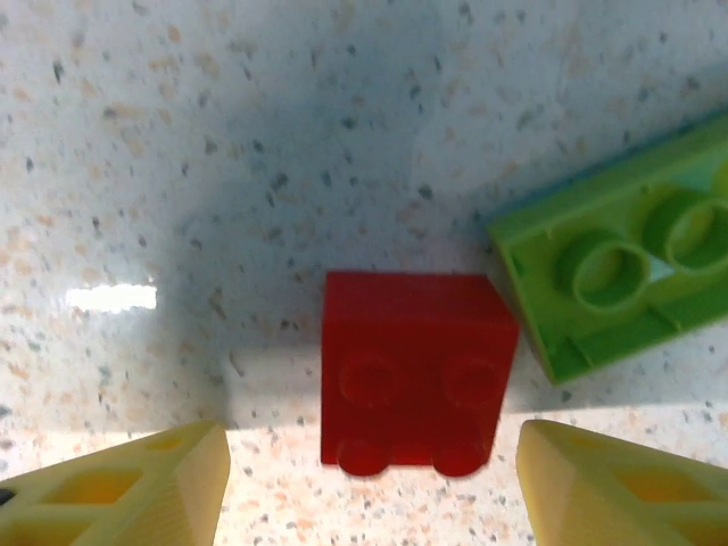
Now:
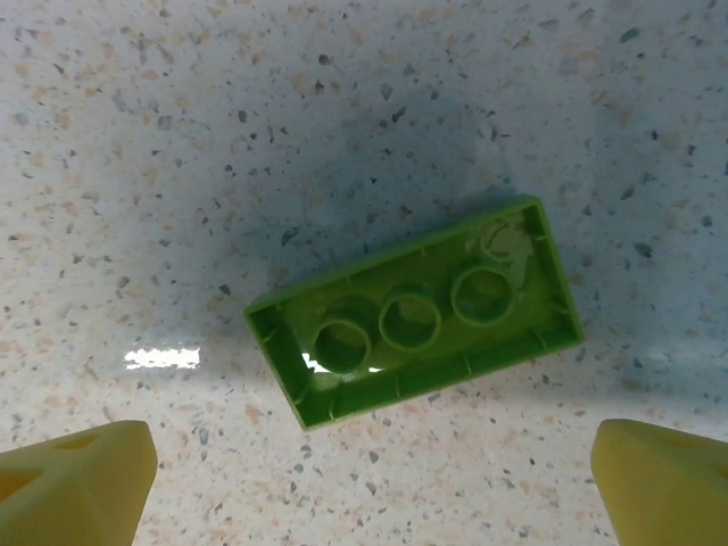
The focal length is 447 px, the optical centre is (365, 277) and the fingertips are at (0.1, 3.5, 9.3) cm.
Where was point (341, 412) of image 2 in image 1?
[601, 358]
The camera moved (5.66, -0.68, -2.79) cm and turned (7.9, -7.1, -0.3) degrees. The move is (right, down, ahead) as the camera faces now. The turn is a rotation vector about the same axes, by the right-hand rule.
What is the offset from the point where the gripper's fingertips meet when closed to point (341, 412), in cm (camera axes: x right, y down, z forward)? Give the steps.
Same point in image 1: (601, 358)
Lens distortion: small
Without the rotation = (601, 358) rotated by (-7.9, 7.1, 0.3) degrees = (688, 435)
Disparity in x = 688 - 341 = 347 px
Pixels from centre = 688 - 365 = 323 px
Depth = (focal length * move right - pixels from centre * move ahead) / disparity = (447 * 5.66 - 323 * (-2.79)) / 347 = (2530.02 - (-901.17)) / 347 = 3431.19 / 347 = 9.9 cm
Right of the camera = (x - centre x) * depth / focal length = (341 - 365) * 9.9 / 447 = -0.5 cm
Down from the camera = (y - centre y) * depth / focal length = (412 - 277) * 9.9 / 447 = 3.0 cm
Offset = (right, down, depth) - fingertips = (-0.5, 3.0, 9.9) - (0.1, 3.5, 9.3) = (-0.6, -0.5, 0.6) cm
Is that point where the fingertips would close? maybe
